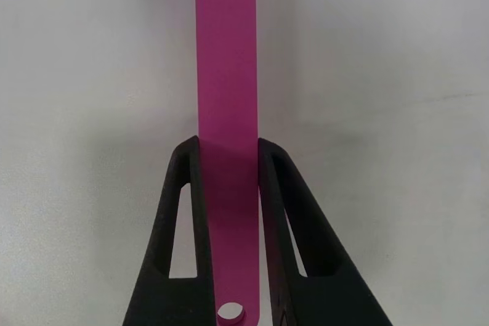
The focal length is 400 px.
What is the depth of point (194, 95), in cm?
14.3
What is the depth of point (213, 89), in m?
0.117
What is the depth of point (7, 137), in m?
0.144
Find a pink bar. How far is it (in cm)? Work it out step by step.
Location: (227, 73)
Edge pixels: (199, 145), (257, 144)
Apparent span = sqrt((257 - 199)^2 + (145 - 144)^2) = 58 px
Actual span: about 1.7 cm
Depth = focal length * actual span / apparent span = 400 * 1.7 / 58 = 11.7 cm
